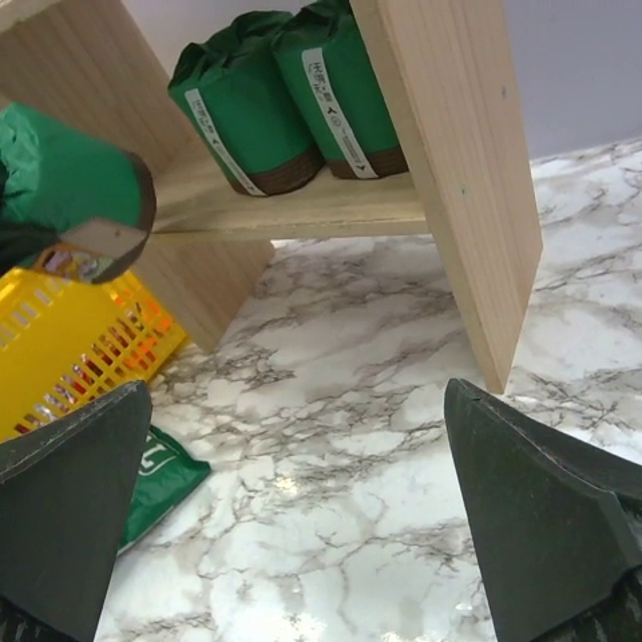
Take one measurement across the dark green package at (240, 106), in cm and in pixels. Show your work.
Physical span ≈ 13.4 cm
Endpoints: (224, 30), (260, 195)
Span in the image = sqrt((260 - 224)^2 + (195 - 30)^2) = 169 px
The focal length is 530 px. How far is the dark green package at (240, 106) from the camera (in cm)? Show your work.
Depth = focal length * physical span / span in the image = 530 * 13.4 / 169 = 42.0 cm
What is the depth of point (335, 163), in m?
0.425
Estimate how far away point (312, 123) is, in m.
0.405
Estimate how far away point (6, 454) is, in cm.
9.3
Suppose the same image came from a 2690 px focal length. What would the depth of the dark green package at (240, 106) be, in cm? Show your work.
Depth = focal length * physical span / span in the image = 2690 * 13.4 / 169 = 213.3 cm
